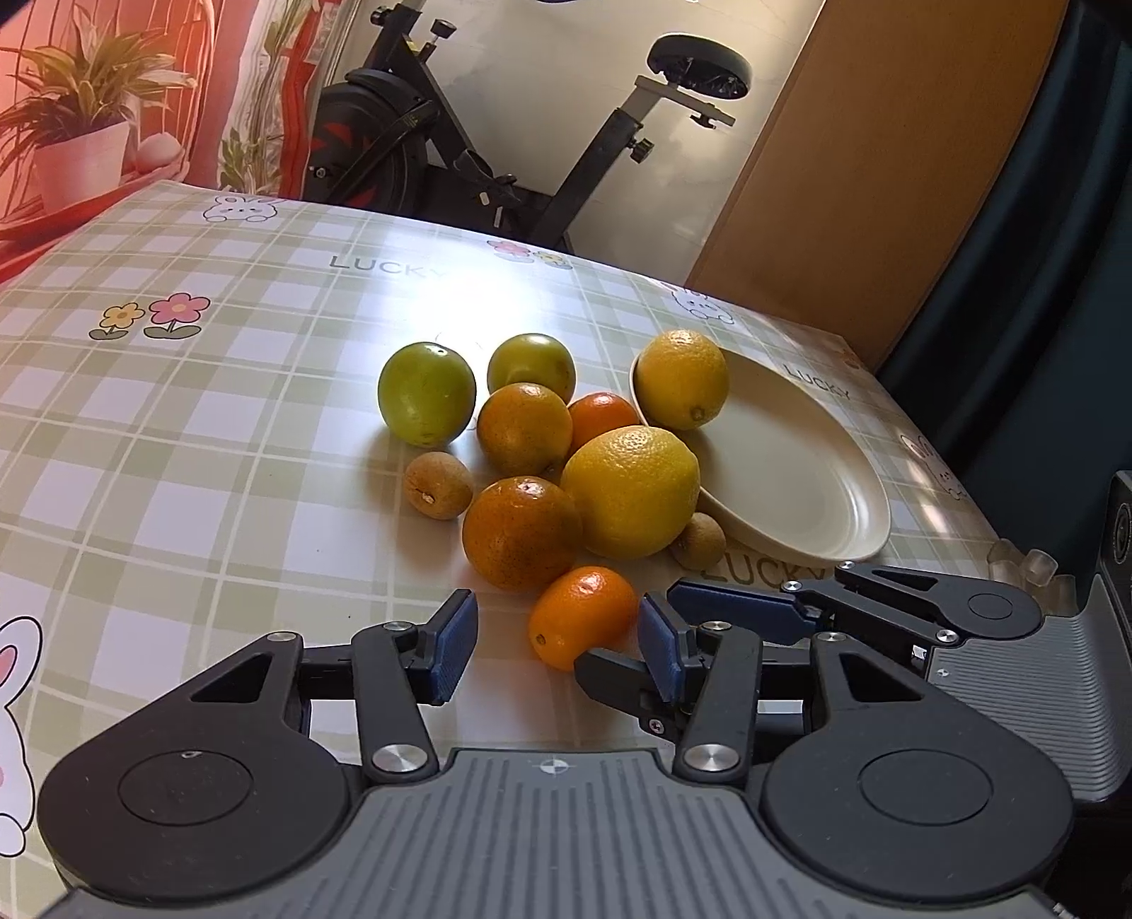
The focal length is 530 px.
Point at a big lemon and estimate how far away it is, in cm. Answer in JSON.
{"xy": [630, 483], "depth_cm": 19.8}
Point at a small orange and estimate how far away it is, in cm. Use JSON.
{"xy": [587, 607], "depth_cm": 16.8}
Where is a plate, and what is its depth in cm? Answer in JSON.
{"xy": [787, 483], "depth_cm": 31.4}
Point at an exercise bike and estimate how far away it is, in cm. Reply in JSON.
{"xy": [375, 122], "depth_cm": 92.8}
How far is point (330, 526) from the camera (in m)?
0.193
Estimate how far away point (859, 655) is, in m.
0.080
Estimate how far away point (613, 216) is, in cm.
131.4
